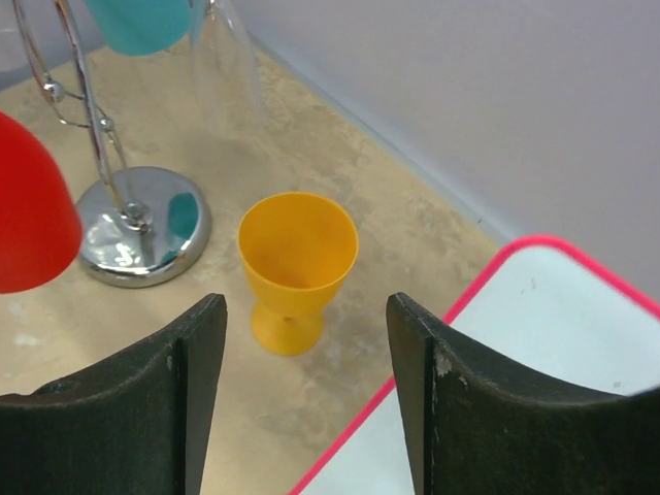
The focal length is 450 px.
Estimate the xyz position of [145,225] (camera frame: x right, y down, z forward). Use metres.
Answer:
(-0.195, -0.023, 0.466)

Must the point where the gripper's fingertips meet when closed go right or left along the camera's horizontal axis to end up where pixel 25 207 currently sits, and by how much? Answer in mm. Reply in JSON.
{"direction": "left", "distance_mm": 158}

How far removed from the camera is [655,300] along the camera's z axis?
46.2 cm

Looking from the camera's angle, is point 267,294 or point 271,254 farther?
point 271,254

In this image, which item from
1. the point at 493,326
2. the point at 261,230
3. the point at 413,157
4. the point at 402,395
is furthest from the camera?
the point at 413,157

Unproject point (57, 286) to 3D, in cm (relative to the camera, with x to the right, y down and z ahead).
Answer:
(-27.9, 3.9, 44.2)

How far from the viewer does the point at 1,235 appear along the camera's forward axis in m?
0.235

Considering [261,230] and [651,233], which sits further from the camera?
[651,233]

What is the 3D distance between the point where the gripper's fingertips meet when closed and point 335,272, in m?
0.192

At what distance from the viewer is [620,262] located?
467 mm

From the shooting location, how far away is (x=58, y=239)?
0.866ft

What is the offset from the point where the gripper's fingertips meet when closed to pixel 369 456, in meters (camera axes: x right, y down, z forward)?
(0.035, 0.122, 0.148)

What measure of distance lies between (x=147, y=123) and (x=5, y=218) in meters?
0.366

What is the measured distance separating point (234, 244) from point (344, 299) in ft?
0.445

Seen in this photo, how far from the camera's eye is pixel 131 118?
56.3cm

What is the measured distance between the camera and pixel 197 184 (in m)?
0.527

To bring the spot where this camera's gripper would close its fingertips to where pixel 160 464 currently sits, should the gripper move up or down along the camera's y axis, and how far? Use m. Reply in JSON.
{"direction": "down", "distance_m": 0.022}

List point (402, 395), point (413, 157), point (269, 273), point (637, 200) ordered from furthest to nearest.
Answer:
point (413, 157), point (637, 200), point (269, 273), point (402, 395)

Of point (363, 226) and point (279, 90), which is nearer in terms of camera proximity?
point (363, 226)

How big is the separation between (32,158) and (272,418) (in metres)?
0.293

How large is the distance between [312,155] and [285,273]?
245mm

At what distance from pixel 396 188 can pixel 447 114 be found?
10.3cm

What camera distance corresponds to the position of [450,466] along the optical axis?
83mm

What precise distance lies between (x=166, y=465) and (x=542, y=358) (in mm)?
221

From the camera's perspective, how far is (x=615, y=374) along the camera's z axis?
0.772 ft

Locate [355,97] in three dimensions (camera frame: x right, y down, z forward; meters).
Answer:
(0.033, -0.202, 0.610)

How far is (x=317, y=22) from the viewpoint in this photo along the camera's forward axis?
58.0 cm
